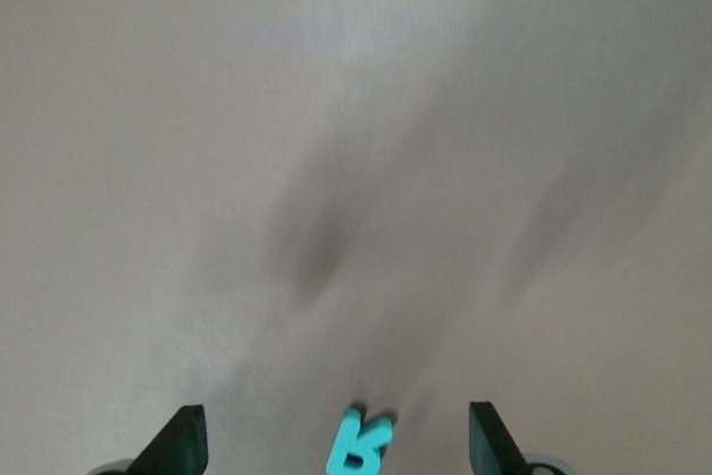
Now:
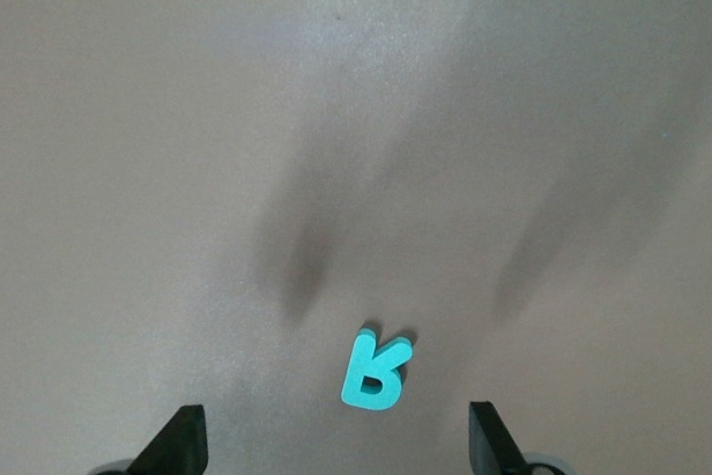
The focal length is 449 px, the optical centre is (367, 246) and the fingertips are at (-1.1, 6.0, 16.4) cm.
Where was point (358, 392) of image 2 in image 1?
[341, 467]
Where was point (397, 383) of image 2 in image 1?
[376, 460]
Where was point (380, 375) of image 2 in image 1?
[362, 453]
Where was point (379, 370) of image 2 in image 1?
[361, 449]
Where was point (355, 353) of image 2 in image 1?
[341, 431]
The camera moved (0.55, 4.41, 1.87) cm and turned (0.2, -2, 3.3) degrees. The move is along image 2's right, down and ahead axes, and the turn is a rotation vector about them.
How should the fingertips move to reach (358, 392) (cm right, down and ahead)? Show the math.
In image 1: (341, 467)
Lens distortion: small
Without the rotation = (341, 467) rotated by (-0.2, 2, -3.3) degrees = (369, 469)
Shift in y = 469 - 392 = 77 px
Pixels from centre = 469 - 246 = 223 px
Depth = (focal length · move down - pixels from centre · move ahead) / shift = (449 · 4.41 - 223 · 1.87) / 77 = (1980.09 - 417.01) / 77 = 1563.08 / 77 = 20.3 cm
Right of the camera = (x - centre x) · depth / focal length = (358 - 367) · 20.3 / 449 = -0.4 cm
Down from the camera = (y - centre y) · depth / focal length = (392 - 246) · 20.3 / 449 = 6.6 cm
From the fingertips = (right, down, depth) - fingertips = (-0.4, 6.6, 20.3) - (-1.1, 6.0, 16.4) = (0.7, 0.6, 3.9) cm
Between the fingers? no
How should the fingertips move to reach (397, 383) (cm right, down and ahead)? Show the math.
In image 1: (376, 460)
Lens distortion: small
Without the rotation = (376, 460) rotated by (-0.2, 2, -3.3) degrees = (404, 461)
Shift in y = 461 - 383 = 78 px
Pixels from centre = 461 - 246 = 215 px
Depth = (focal length · move down - pixels from centre · move ahead) / shift = (449 · 4.41 - 215 · 1.87) / 78 = (1980.09 - 402.05) / 78 = 1578.04 / 78 = 20.2 cm
Right of the camera = (x - centre x) · depth / focal length = (397 - 367) · 20.2 / 449 = 1.3 cm
Down from the camera = (y - centre y) · depth / focal length = (383 - 246) · 20.2 / 449 = 6.2 cm
From the fingertips = (right, down, depth) - fingertips = (1.3, 6.2, 20.2) - (-1.1, 6.0, 16.4) = (2.4, 0.2, 3.8) cm
Between the fingers? no
